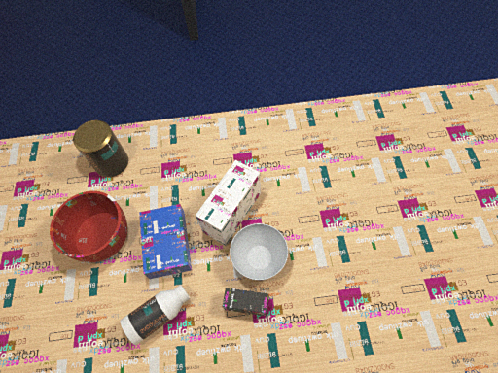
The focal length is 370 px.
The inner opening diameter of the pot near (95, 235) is 4.7 inches.
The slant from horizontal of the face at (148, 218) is 0°.
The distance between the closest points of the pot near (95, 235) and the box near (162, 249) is 1.0 inches.
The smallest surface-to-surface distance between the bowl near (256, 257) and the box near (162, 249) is 3.0 inches.
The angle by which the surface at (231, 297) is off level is 0°.
